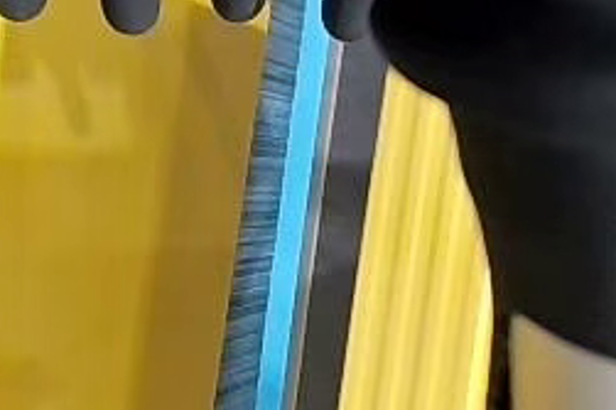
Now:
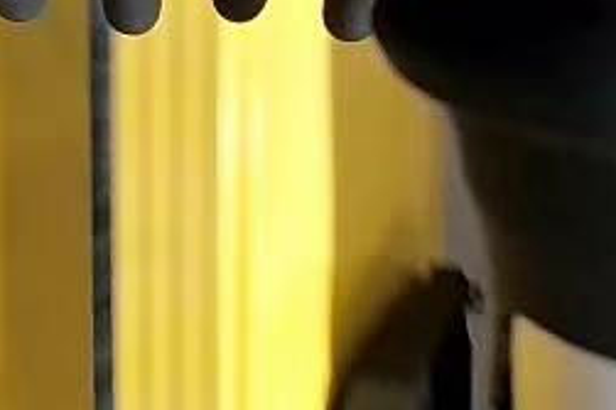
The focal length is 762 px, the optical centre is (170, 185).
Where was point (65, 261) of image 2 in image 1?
[200, 362]
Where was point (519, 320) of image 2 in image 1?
on the gripper
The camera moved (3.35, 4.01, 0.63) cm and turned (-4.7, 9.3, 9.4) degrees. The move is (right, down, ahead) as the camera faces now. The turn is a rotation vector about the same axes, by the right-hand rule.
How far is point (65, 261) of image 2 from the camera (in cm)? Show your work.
Same point in image 1: (200, 362)
Lens distortion: small
With the camera's turn undone = (200, 362) rotated by (4.7, -9.3, -9.4) degrees = (100, 301)
Shift in y = 301 - 261 = 40 px
Pixels from centre = 301 - 185 = 116 px
Depth = (focal length * move down - pixels from centre * move ahead) / shift = (762 * 4.01 - 116 * 0.63) / 40 = (3055.62 - 73.08) / 40 = 2982.54 / 40 = 74.6 cm
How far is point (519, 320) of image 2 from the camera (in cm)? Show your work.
Same point in image 1: it moves with the camera, so can't triangulate
Estimated depth ≈ 6.8 cm
